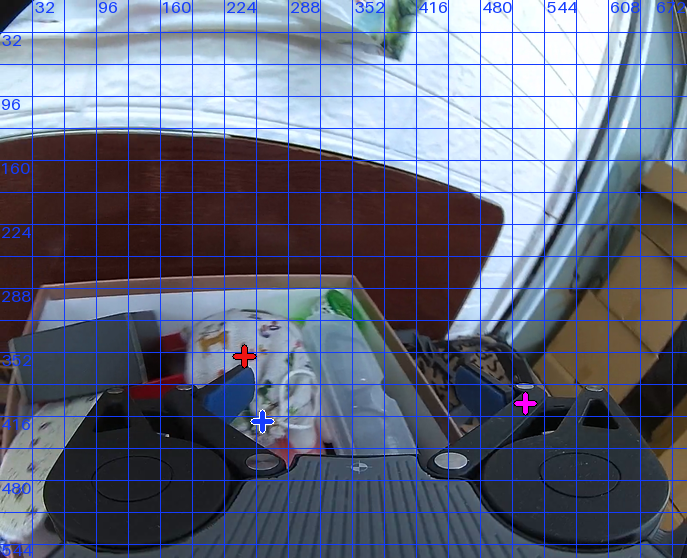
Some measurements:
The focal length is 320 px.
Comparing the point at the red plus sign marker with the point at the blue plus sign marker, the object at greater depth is the point at the red plus sign marker.
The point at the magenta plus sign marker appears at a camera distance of 81 millimeters.
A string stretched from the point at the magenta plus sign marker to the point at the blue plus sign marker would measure 115 millimeters.
